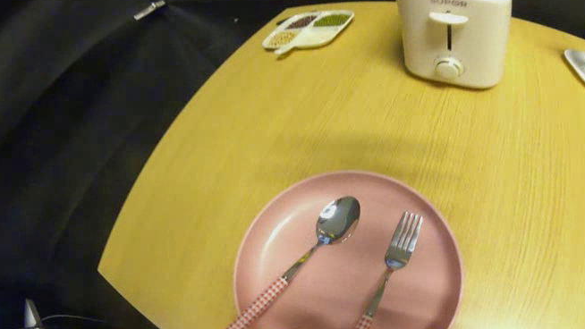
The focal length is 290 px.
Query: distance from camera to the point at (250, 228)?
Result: 290 mm
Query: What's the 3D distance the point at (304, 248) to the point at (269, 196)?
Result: 93 mm
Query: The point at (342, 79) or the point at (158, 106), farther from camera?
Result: the point at (158, 106)
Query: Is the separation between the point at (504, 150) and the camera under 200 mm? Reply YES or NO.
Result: NO
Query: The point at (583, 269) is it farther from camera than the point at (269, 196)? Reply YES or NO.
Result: NO
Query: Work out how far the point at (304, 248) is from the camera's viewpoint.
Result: 278 mm
